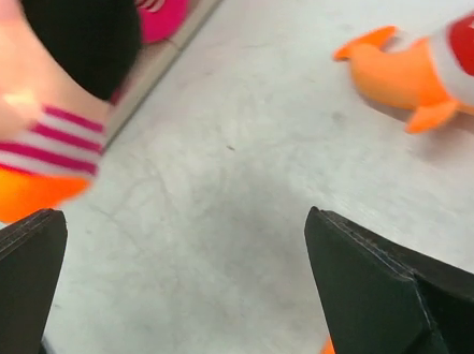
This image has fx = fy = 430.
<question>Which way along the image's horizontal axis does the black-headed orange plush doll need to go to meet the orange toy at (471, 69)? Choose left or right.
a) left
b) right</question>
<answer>b</answer>
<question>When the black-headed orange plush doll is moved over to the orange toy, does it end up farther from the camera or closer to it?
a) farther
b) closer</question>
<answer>a</answer>
